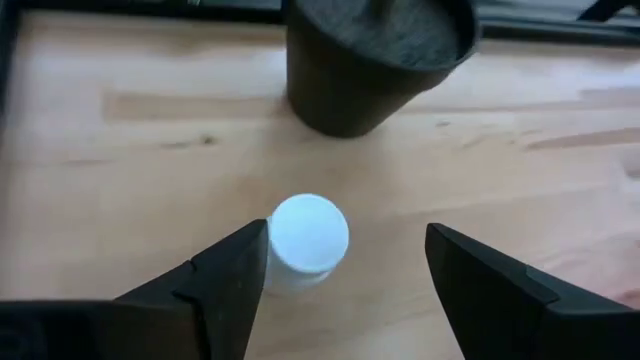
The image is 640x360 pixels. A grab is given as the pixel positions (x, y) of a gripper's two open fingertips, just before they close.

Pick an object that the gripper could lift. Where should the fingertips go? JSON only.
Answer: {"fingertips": [[253, 214], [342, 285]]}

